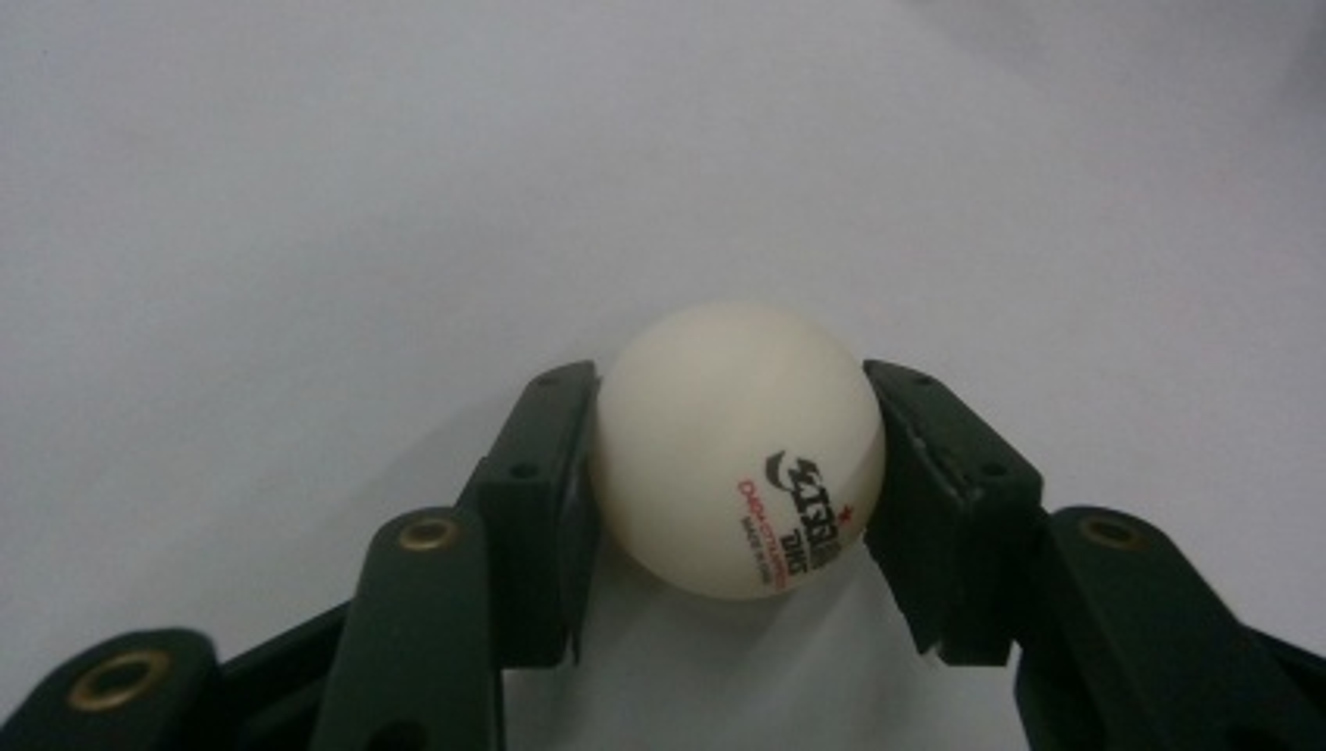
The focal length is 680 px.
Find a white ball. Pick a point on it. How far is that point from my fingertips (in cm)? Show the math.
Where the fingertips would meet: at (721, 420), depth ≈ 11.4 cm
White ball: at (736, 445), depth ≈ 7.3 cm
Ahead = object depth - fingertip depth = 7.3 - 11.4 = -4.1 cm
Right of the fingertips ≈ -0.2 cm
Down from the fingertips ≈ 0.0 cm
Total distance = √(ahead² + right² + down²) = √((-4.1)² + (-0.2)² + 0.0²) = 4.1 cm
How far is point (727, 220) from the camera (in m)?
0.144
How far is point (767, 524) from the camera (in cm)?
7.2
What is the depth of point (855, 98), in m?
0.171
